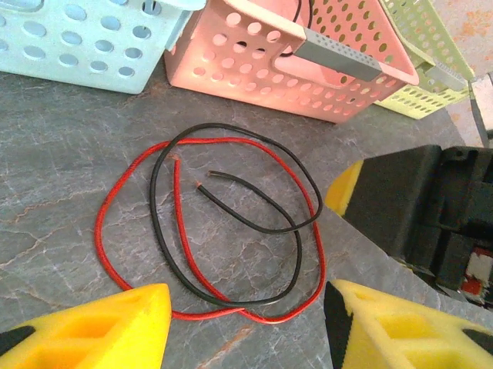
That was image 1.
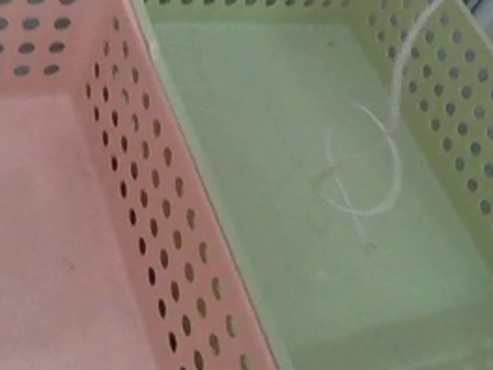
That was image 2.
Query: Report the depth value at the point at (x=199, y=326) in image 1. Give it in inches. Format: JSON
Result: {"answer_in": 6.3}
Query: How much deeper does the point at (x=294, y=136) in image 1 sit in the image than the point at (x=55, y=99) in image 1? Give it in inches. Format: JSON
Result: {"answer_in": 4.1}
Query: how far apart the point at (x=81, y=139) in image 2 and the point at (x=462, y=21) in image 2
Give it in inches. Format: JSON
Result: {"answer_in": 9.0}
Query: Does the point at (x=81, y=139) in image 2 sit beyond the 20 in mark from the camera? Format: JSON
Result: {"answer": false}
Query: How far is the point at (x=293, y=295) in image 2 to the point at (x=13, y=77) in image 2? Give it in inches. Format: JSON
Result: {"answer_in": 6.9}
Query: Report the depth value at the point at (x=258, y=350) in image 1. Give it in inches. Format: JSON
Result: {"answer_in": 6.8}
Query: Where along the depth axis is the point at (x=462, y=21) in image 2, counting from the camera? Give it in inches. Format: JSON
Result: {"answer_in": 16.7}
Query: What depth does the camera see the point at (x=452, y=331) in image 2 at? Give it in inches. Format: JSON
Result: {"answer_in": 15.5}
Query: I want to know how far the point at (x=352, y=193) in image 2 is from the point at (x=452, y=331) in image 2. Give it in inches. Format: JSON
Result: {"answer_in": 3.5}
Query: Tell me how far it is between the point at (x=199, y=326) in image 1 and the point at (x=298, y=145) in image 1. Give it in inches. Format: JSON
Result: {"answer_in": 6.8}
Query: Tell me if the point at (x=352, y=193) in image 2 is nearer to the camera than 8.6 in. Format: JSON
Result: {"answer": false}
